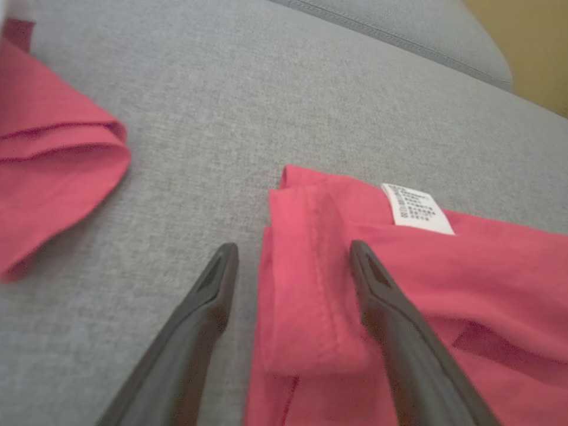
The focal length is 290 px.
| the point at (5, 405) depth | 6.8 cm. |
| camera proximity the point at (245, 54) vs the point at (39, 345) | The point at (39, 345). |
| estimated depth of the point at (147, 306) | 8.8 cm. |
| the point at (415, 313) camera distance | 7.2 cm. |
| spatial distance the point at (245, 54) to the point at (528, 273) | 18.3 cm. |
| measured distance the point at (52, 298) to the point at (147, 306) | 2.6 cm. |
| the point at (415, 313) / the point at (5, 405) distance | 10.6 cm. |
